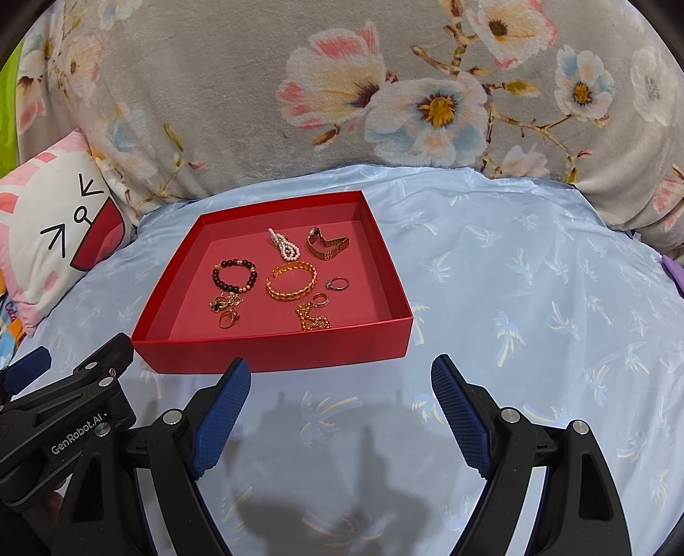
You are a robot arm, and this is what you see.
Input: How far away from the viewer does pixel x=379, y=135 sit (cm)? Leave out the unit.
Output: 42.8
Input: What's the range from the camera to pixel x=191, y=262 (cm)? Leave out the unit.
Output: 32.2
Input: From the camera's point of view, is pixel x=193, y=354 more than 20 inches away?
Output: Nope.
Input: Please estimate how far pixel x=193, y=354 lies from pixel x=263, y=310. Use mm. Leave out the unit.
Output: 94
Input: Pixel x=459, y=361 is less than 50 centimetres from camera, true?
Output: Yep.
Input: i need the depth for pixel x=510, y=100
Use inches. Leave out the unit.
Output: 13.0
